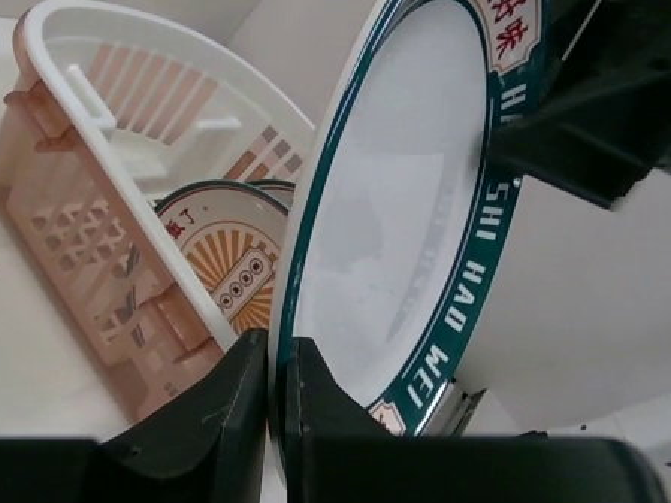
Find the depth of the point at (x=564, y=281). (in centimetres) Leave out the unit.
86.9
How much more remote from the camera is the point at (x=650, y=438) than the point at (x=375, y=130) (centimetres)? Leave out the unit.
37.1
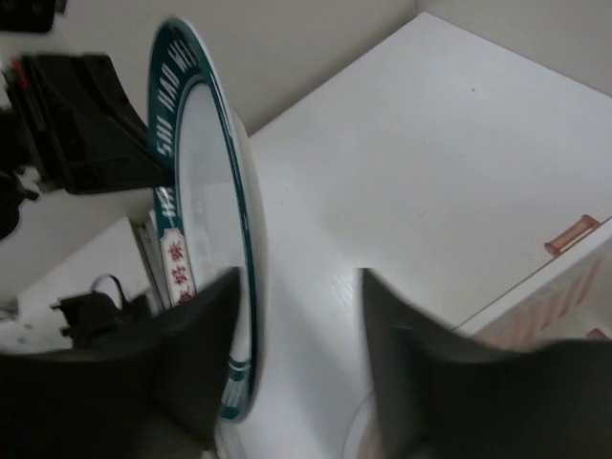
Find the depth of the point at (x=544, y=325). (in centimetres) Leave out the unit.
38.4
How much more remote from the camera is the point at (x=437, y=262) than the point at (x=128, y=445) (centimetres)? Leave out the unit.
43.8
